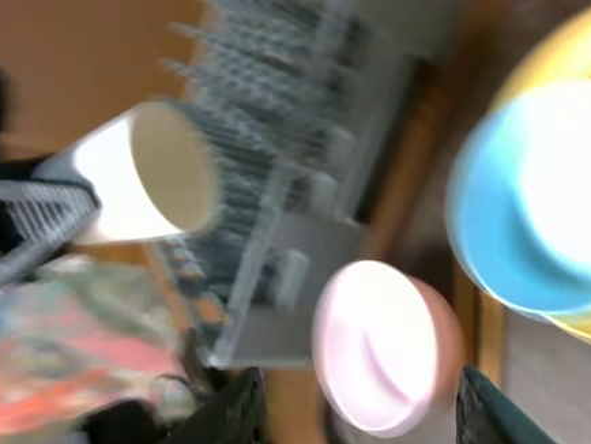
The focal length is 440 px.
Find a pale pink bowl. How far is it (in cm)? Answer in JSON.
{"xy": [388, 338], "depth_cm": 35.8}
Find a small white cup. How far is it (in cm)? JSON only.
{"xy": [143, 161], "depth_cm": 22.7}
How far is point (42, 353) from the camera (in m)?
0.91
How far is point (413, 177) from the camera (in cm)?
36.4
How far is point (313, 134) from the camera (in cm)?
33.7
